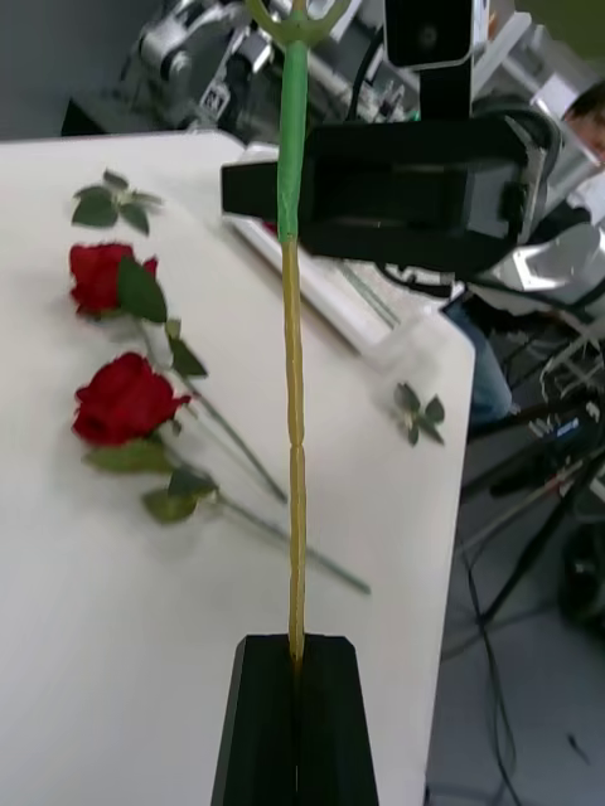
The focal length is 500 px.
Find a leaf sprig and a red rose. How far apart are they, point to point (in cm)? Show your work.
Leaf sprig: pixel (103, 205), depth ≈ 61.4 cm
Red rose: pixel (125, 398), depth ≈ 36.7 cm
Offset in the image plane ≈ 27.0 cm
Depth offset = 61.4 - 36.7 = 24.7 cm
Straight-line distance = sqrt(offset in the image plane^2 + depth offset^2) = sqrt(27.0^2 + 24.7^2) = 36.6 cm
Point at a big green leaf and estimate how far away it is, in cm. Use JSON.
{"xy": [138, 292], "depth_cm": 45.6}
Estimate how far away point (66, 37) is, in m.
2.886
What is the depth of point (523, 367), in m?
3.617
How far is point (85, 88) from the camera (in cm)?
260.7
